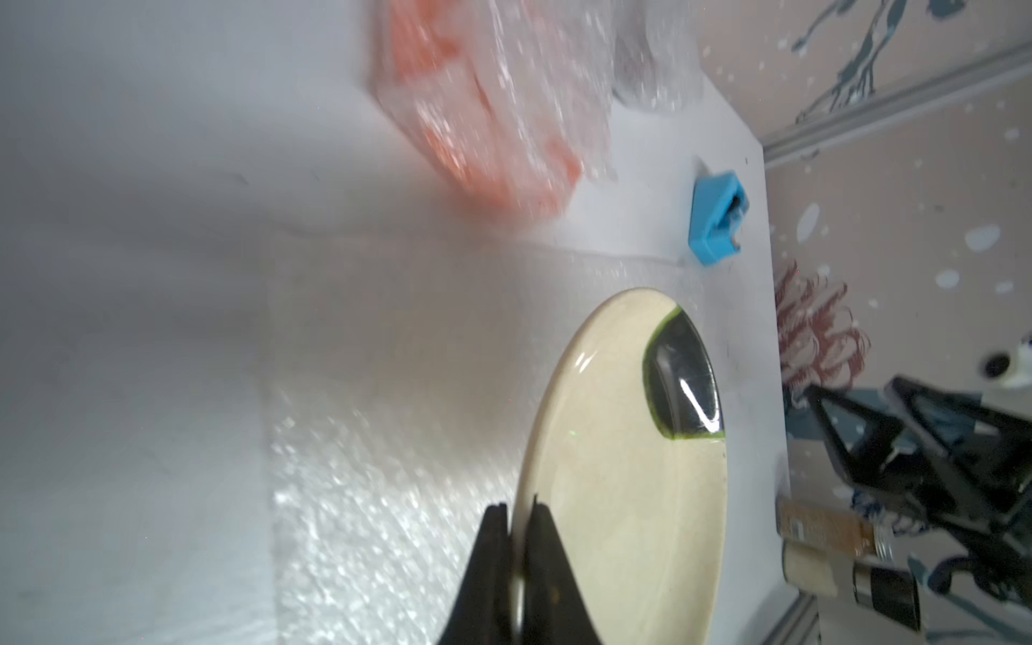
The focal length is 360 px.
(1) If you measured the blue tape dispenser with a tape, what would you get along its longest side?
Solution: ~10.6 centimetres
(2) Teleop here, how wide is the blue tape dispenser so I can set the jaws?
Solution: ~5.8 centimetres
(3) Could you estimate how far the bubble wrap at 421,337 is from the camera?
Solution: ~19.1 centimetres
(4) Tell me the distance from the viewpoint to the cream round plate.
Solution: ~14.7 centimetres
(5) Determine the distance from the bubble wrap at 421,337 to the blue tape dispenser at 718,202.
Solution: ~39.4 centimetres
